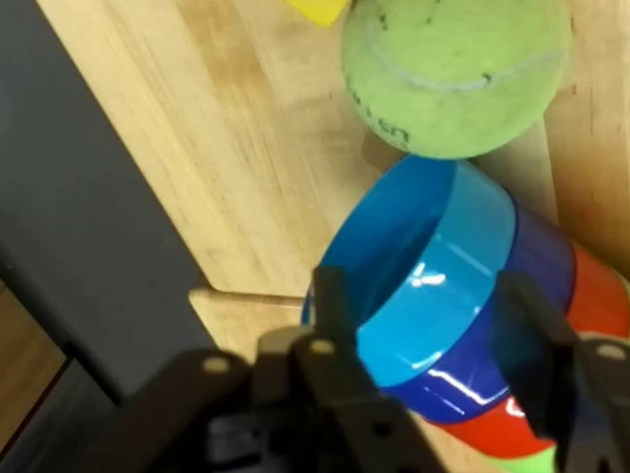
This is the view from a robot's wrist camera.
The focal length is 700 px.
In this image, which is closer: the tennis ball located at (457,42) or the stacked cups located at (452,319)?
The tennis ball
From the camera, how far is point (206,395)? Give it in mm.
About 108 mm
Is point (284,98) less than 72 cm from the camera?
Yep
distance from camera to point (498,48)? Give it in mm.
About 178 mm
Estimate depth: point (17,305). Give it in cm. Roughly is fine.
About 252 cm
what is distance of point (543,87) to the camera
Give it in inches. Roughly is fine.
About 8 in
